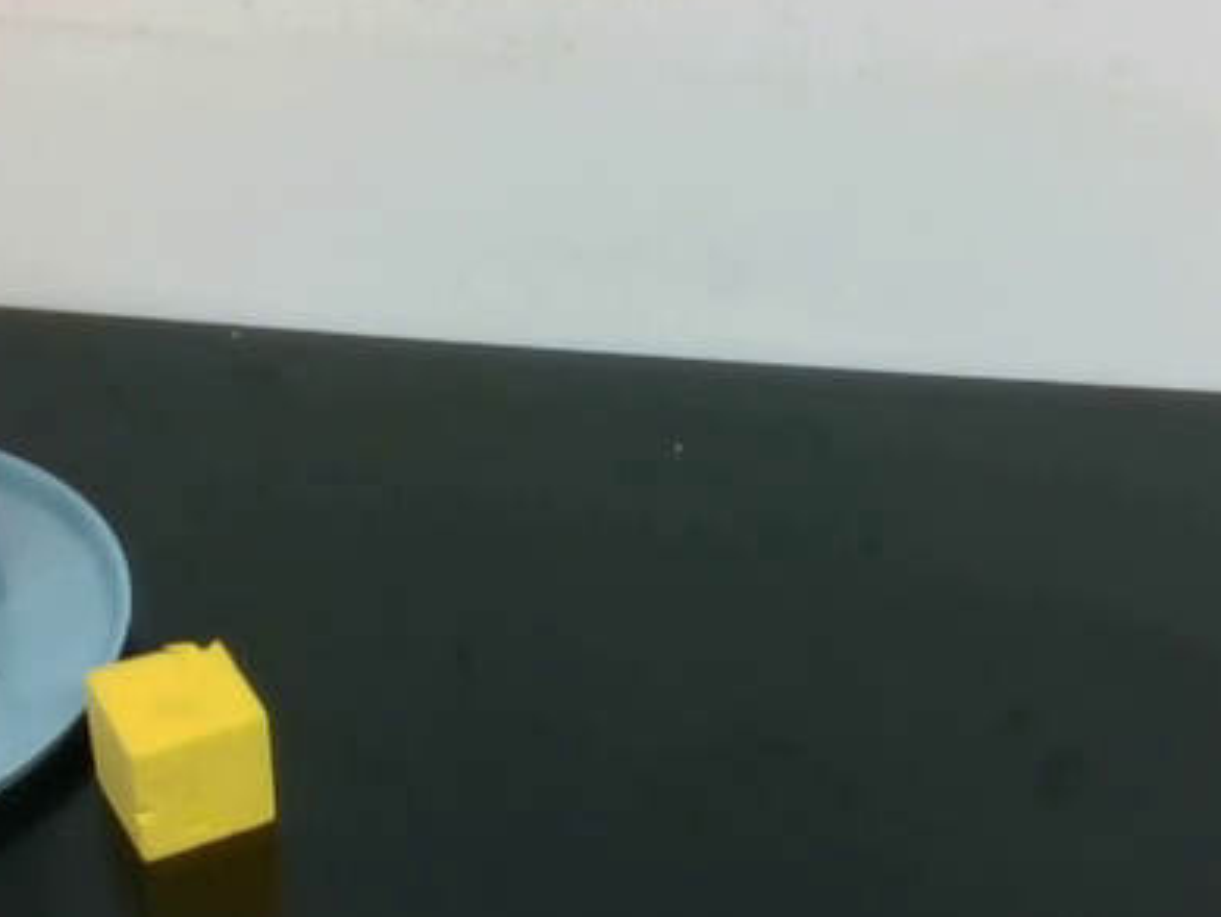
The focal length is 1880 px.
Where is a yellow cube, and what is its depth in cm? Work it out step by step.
Pixel: (180, 724)
Opposite edges: (153, 655), (214, 839)
Size in pixels = sqrt((214 - 153)^2 + (839 - 655)^2) = 194 px
Actual size: about 4.7 cm
Depth = focal length * actual size / size in pixels = 1880 * 4.7 / 194 = 45.5 cm
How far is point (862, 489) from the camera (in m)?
0.583
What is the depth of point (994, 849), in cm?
46.9
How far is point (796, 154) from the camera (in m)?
0.619
